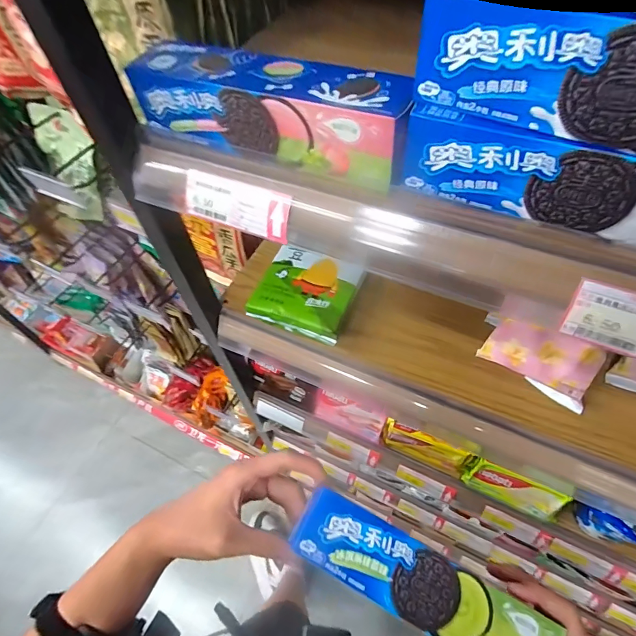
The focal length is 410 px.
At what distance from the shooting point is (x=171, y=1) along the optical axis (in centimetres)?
34.4

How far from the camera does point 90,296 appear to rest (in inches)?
50.07

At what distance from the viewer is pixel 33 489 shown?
64.78 inches

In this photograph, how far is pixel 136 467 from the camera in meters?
1.693

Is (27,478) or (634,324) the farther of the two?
(27,478)

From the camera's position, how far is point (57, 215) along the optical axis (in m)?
1.069

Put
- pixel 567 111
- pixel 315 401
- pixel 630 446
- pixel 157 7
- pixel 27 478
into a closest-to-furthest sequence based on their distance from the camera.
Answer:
pixel 567 111 → pixel 157 7 → pixel 630 446 → pixel 315 401 → pixel 27 478

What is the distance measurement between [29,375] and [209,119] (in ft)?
6.310

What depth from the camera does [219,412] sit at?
138.7 centimetres

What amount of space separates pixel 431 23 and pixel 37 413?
203.1 cm

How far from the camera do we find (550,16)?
17.8 centimetres

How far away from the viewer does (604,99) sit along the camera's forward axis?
0.613ft

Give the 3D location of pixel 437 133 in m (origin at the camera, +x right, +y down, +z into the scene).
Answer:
(0.069, -0.107, 0.236)

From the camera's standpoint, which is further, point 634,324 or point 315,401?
point 315,401

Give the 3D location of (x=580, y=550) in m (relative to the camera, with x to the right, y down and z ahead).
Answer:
(0.378, 0.334, 0.586)

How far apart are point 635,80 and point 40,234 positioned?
1.258 m

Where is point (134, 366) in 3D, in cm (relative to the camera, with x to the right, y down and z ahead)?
(-68.3, 18.2, 151.4)

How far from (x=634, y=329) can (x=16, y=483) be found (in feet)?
6.964

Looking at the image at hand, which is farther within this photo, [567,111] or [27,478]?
[27,478]

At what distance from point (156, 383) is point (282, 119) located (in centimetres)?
138.4

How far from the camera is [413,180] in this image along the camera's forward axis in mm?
267

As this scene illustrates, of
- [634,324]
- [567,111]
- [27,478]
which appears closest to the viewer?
[567,111]

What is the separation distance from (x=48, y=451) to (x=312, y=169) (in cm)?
190.7
